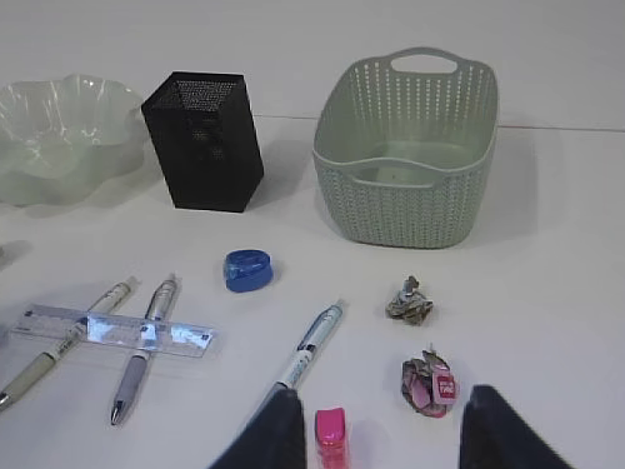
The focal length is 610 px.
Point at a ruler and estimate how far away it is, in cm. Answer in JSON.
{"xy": [41, 322], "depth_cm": 49.8}
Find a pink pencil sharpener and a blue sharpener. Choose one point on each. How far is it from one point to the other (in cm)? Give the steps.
Pink pencil sharpener: at (330, 422), depth ≈ 37.7 cm
Blue sharpener: at (248, 268), depth ≈ 51.0 cm
Offset across the image ≈ 12.5 cm
Depth offset = 51.0 - 37.7 = 13.3 cm
Distance = √(offset across the image² + depth offset²) = √(12.5² + 13.3²) = 18.3 cm
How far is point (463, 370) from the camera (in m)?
0.449
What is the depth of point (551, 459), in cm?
9.0
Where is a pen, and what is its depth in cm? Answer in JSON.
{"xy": [114, 297], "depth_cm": 51.1}
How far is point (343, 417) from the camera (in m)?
0.382
